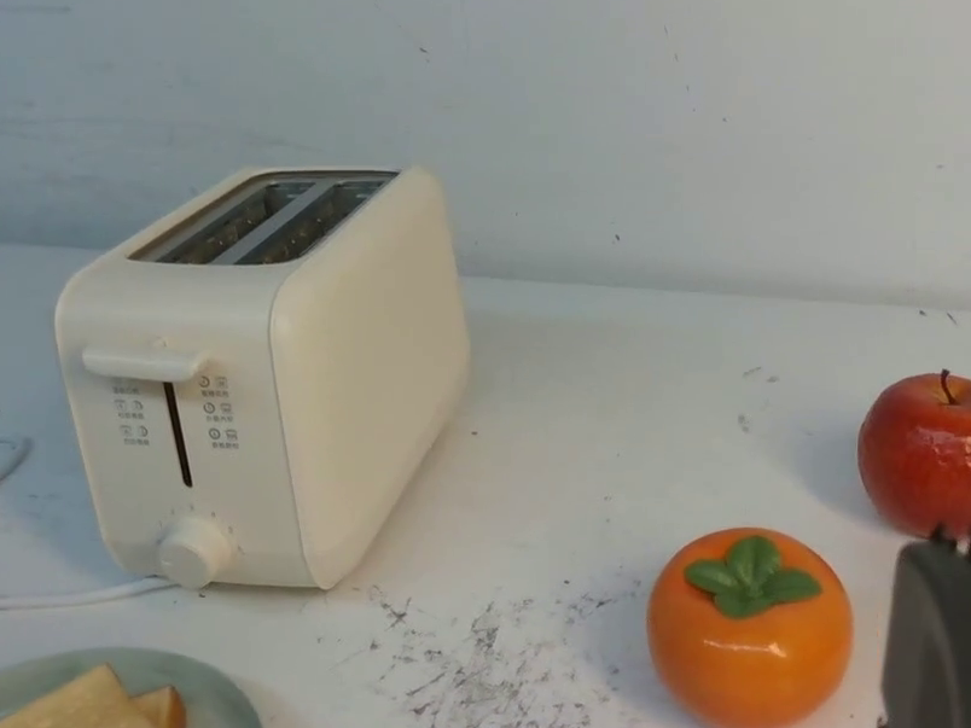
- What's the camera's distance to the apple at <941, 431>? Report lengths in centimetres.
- 51.4 cm
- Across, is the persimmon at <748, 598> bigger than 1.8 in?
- Yes
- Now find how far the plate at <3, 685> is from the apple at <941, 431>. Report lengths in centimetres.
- 44.9 cm
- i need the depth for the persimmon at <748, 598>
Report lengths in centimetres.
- 43.5 cm
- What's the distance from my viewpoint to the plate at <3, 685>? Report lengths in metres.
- 0.504 m
